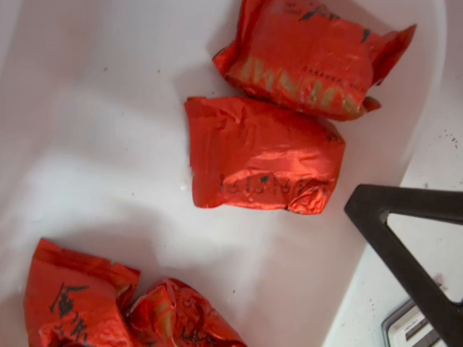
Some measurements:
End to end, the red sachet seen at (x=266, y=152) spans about 3.1 inches.
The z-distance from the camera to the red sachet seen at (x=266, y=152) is 5.7 inches.
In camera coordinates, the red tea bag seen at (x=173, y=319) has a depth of 5.8 inches.
